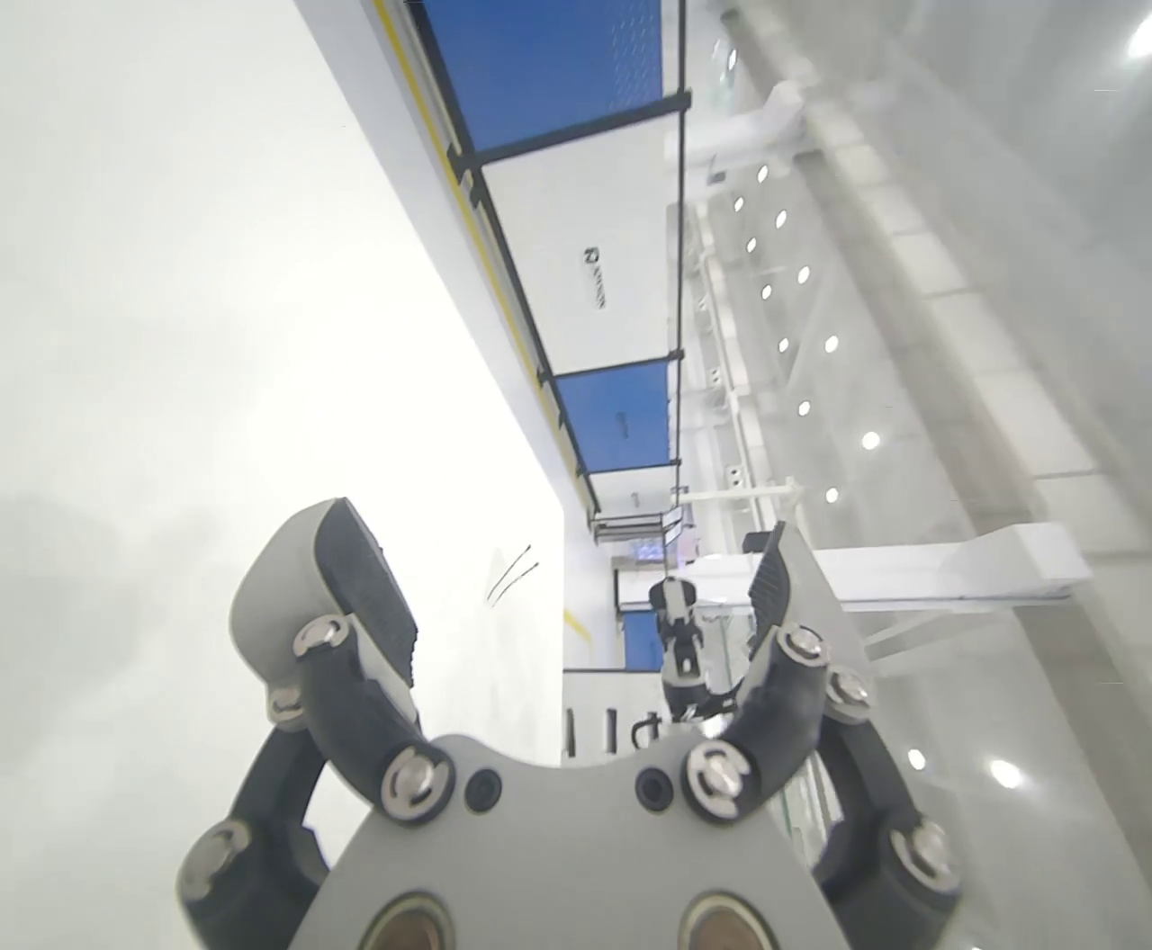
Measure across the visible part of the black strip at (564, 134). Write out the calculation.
Physical size ≈ 90.7 cm
Endpoints: (453, 166), (690, 98)
Size in the image = sqrt((690 - 453)^2 + (166 - 98)^2) = 247 px
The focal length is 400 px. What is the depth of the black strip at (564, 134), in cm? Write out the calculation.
Distance from the camera = focal length * physical size / size in the image = 400 * 90.7 / 247 = 146.9 cm
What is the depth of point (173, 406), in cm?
18.8
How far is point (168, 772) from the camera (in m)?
0.178
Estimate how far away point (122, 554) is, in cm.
16.8
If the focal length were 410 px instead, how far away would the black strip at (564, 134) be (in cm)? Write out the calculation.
Distance from the camera = focal length * physical size / size in the image = 410 * 90.7 / 247 = 150.6 cm
